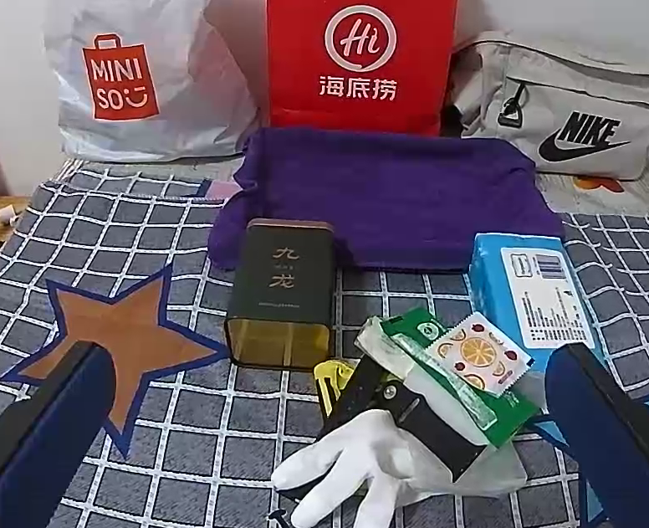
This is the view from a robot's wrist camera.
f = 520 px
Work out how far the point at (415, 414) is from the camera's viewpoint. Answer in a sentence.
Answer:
From where the picture was taken, the point at (415, 414) is about 34.5 cm away.
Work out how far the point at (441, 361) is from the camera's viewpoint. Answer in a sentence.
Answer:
From where the picture was taken, the point at (441, 361) is about 34.6 cm away.
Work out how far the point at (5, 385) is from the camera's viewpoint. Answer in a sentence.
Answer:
From where the picture was taken, the point at (5, 385) is about 36.1 cm away.
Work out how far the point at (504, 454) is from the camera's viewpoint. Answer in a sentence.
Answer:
From where the picture was taken, the point at (504, 454) is about 34.3 cm away.
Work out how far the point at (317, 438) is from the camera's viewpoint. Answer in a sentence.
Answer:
From where the picture was taken, the point at (317, 438) is about 34.9 cm away.
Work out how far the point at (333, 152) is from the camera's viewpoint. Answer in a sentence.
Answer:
From where the picture was taken, the point at (333, 152) is about 63.6 cm away.
